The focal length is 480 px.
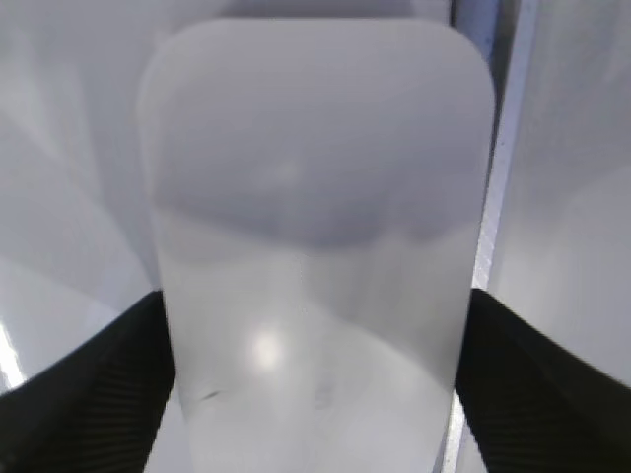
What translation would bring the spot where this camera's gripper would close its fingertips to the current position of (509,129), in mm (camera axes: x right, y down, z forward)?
(53, -50, 11)

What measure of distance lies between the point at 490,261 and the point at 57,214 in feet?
0.409

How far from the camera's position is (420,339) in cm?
10.6

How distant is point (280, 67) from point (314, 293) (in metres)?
0.044

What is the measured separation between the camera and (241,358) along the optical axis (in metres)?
0.105

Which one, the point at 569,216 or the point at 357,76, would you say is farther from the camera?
the point at 569,216

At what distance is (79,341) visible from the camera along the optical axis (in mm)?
143

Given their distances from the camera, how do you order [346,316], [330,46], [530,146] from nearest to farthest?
1. [330,46]
2. [346,316]
3. [530,146]

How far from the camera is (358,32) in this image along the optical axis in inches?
3.08

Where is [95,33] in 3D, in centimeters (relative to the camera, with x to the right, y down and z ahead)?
(-4.8, -4.0, 10.6)

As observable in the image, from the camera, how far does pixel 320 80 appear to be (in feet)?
0.266

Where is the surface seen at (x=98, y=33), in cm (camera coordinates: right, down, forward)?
(-4.8, -4.0, 10.6)

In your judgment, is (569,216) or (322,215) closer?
(322,215)

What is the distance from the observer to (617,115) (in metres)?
0.135

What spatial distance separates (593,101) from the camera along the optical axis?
13.2 centimetres

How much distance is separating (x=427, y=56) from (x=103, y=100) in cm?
7.5

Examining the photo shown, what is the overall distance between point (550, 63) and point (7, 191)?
0.140 meters

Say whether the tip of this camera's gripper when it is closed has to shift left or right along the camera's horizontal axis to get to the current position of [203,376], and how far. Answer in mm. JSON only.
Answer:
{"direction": "left", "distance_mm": 24}

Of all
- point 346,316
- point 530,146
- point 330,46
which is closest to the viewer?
point 330,46

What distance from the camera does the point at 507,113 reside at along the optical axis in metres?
0.130

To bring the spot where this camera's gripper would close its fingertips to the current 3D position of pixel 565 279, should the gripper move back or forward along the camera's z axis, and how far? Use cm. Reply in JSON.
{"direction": "forward", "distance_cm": 3.9}

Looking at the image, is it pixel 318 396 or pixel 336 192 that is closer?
pixel 336 192

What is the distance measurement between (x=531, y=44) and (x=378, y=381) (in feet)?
0.297

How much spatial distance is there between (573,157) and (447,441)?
116 millimetres

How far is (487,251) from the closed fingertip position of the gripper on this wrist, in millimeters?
63

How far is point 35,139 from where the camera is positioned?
0.114 m

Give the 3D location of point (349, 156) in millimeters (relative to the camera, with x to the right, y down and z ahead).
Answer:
(6, -11, 86)
